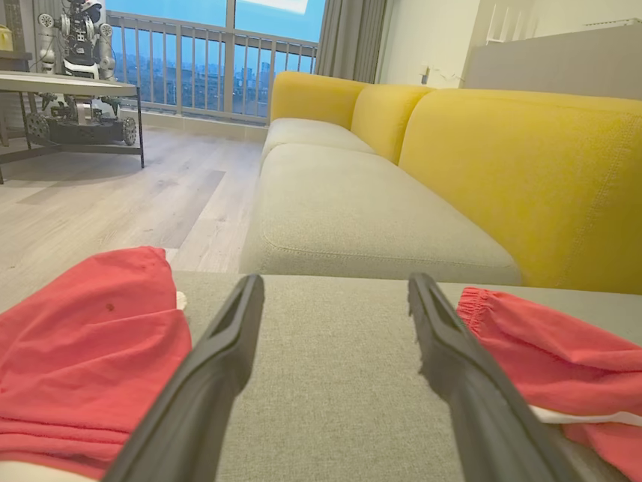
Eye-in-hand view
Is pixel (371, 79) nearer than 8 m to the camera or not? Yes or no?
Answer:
yes
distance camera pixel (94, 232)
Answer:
1.34 m
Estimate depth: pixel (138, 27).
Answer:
3.13 m
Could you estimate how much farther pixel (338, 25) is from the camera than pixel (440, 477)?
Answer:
2.88 m
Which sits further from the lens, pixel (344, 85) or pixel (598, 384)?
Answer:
pixel (344, 85)
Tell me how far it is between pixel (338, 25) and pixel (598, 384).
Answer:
3.49 m
